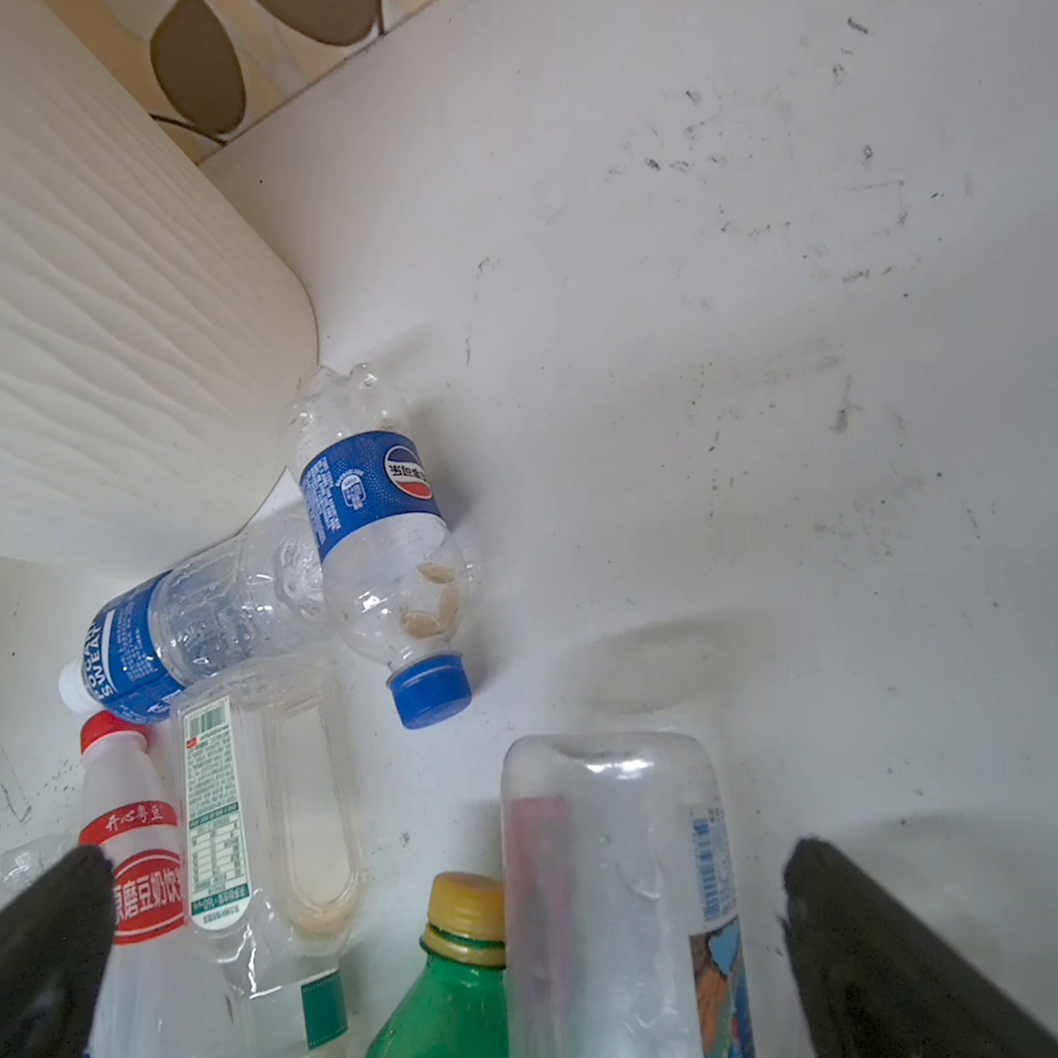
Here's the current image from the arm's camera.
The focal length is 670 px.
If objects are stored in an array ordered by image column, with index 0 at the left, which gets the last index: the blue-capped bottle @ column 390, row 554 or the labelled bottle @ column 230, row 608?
The blue-capped bottle
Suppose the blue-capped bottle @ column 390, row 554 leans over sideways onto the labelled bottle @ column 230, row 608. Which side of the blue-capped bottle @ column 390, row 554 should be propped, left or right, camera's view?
Left
